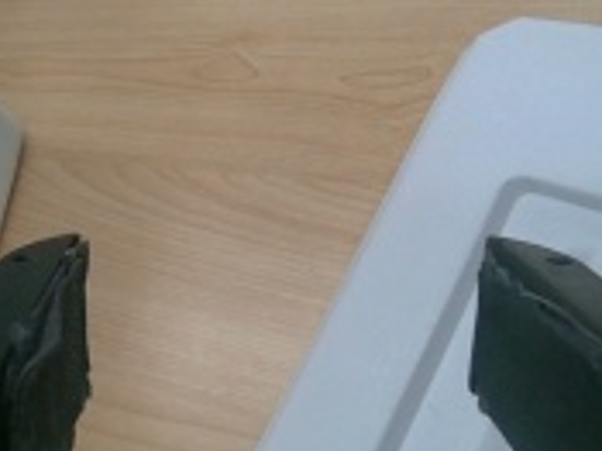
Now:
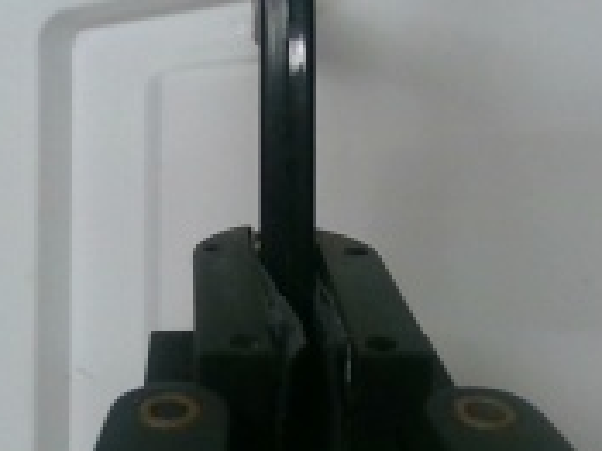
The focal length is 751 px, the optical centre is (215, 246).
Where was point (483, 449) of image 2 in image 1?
on the gripper
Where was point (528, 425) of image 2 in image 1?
on the gripper
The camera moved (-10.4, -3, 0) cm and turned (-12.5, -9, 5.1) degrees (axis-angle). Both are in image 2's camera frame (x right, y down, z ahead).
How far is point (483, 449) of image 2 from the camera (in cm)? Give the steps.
Match in image 1: it moves with the camera, so can't triangulate
Estimated depth ≈ 6.6 cm
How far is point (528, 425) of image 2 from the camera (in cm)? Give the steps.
Match in image 1: it moves with the camera, so can't triangulate
Estimated depth ≈ 6.9 cm
